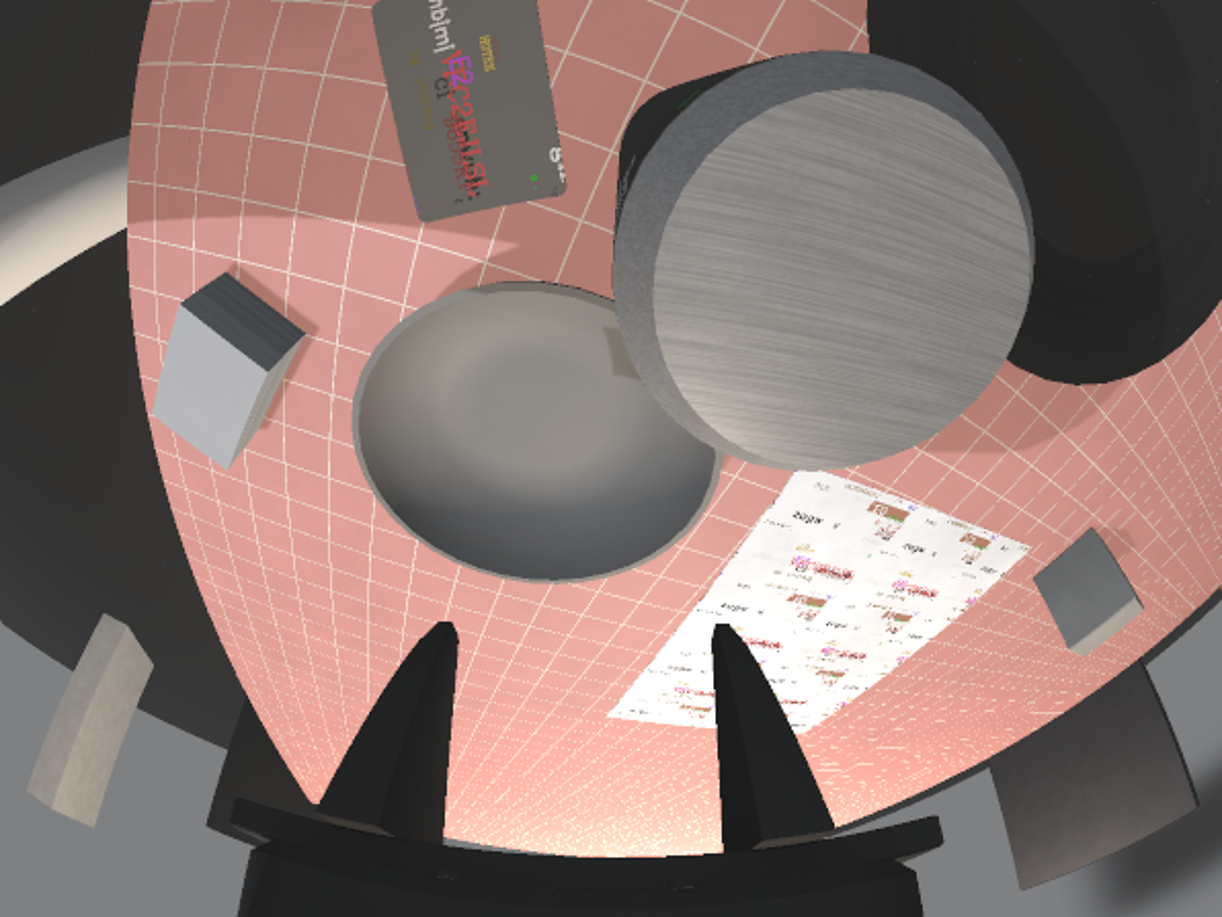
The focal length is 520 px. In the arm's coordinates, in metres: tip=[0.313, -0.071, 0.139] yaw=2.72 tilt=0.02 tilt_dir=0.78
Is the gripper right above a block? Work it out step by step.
Block: at (224, 368)
Going straight down, the gripper lands at: (600, 361)
Error right in the picture ≈ -0.146 m
Error up in the picture ≈ 0.023 m
Picture right, in the arm's axes = (cos(yaw), sin(yaw)) = (cos(2.72), sin(2.72)) = (-0.912, 0.409)
Picture up, in the arm's axes = (-sin(yaw), cos(yaw)) = (-0.409, -0.912)
Move = error right × picture right + error up × picture up = -0.146 × (-0.912, 0.409) + 0.023 × (-0.409, -0.912) = (0.124, -0.081) m
New position = tip + move = (0.313, -0.071) + (0.124, -0.081) = (0.437, -0.152) m
Distance to move = √(0.124² + (-0.081)²) = 0.148 m
Lined up (within 0.02 m)? 0.148 ≥ 0.02, so no
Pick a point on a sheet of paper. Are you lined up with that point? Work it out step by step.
Sheet of paper: at (825, 600)
Going straight down, the gripper lands at: (600, 361)
Error right in the picture ≈ 0.137 m
Error up in the picture ≈ -0.164 m
Picture right, in the arm's axes = (cos(yaw), sin(yaw)) = (cos(2.72), sin(2.72)) = (-0.912, 0.409)
Picture up, in the arm's axes = (-sin(yaw), cos(yaw)) = (-0.409, -0.912)
Move = error right × picture right + error up × picture up = 0.137 × (-0.912, 0.409) + (-0.164) × (-0.409, -0.912) = (-0.058, 0.206) m
New position = tip + move = (0.313, -0.071) + (-0.058, 0.206) = (0.255, 0.135) m
Distance to move = √((-0.058)² + 0.206²) = 0.214 m
Lined up (within 0.02 m)? 0.214 ≥ 0.02, so no
